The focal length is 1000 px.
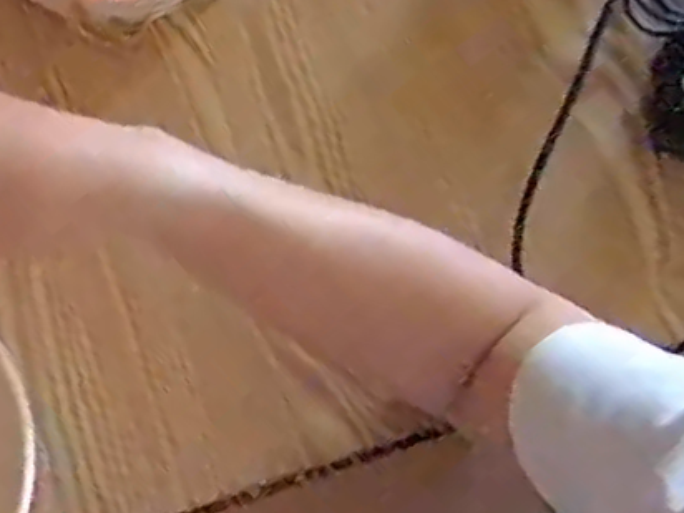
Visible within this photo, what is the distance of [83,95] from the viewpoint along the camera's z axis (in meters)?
0.57

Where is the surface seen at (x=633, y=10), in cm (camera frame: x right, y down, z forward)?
(17.1, -14.5, 59.5)

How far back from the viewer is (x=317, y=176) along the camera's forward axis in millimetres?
561

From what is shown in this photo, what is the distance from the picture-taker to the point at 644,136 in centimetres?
56.7

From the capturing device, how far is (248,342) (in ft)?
1.70

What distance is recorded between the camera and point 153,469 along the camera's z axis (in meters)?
0.51

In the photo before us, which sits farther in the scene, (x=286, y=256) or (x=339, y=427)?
(x=339, y=427)

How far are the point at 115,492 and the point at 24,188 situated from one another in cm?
19.2

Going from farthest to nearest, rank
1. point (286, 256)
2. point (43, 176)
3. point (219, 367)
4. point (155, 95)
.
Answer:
point (155, 95)
point (219, 367)
point (286, 256)
point (43, 176)

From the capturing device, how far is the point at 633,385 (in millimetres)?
393

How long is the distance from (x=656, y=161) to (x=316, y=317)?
0.24m

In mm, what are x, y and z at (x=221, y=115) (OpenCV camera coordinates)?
(-69, -81, 564)

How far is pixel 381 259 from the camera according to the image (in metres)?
0.44

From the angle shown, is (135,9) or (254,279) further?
(135,9)

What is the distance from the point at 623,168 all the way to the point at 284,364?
0.718 feet

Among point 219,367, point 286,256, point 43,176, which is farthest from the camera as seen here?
point 219,367

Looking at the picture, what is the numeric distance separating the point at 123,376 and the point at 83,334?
0.098ft

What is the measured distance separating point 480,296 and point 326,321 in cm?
7.0

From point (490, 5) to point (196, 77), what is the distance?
0.19 m

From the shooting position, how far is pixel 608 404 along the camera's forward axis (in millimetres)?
391

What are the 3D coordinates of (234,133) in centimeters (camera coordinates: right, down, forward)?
(-6.1, -7.0, 56.2)

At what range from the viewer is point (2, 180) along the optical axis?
0.37 m
